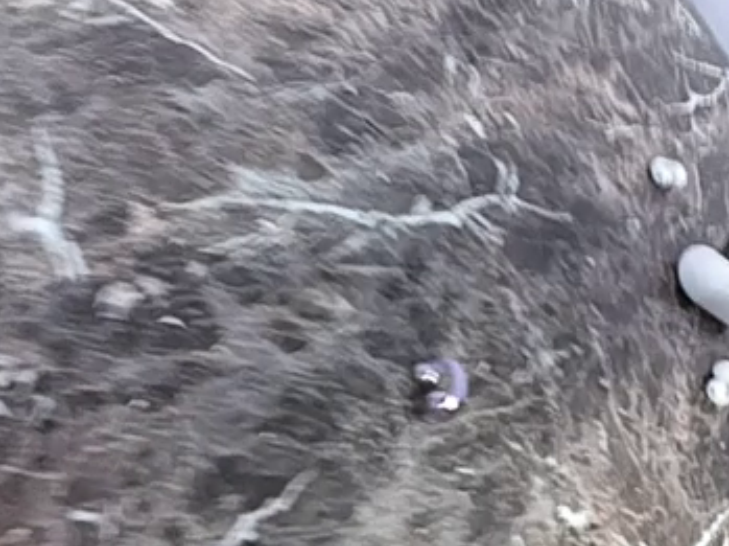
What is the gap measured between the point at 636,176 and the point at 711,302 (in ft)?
0.320

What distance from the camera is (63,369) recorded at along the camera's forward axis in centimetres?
24.2

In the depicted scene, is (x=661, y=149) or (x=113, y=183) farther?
(x=661, y=149)

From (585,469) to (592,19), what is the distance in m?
0.356

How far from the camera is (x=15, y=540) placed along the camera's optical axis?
0.210 metres

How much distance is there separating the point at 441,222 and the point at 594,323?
0.331 feet

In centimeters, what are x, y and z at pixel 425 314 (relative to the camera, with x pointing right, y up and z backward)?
(2.7, -1.9, -32.3)

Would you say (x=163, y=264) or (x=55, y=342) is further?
(x=163, y=264)

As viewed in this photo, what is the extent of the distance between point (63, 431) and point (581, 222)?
0.298 meters

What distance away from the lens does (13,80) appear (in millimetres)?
280

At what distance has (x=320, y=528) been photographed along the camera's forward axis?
0.851 ft

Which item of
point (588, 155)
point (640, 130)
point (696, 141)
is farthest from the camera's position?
point (696, 141)

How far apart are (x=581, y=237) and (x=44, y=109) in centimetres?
28.8

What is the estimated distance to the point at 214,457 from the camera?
254 millimetres

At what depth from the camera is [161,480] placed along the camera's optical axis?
242mm

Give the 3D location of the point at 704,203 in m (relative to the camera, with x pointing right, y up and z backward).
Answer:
(0.244, 0.051, -0.475)

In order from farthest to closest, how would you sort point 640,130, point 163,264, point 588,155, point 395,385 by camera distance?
point 640,130, point 588,155, point 395,385, point 163,264

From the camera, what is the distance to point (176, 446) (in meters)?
0.249

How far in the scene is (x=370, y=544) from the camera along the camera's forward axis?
264mm

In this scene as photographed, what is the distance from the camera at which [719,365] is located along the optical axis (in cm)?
39.4

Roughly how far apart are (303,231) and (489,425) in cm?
11.9

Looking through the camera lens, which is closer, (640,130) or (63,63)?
(63,63)

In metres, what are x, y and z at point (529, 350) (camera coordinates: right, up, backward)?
(0.080, -0.038, -0.341)
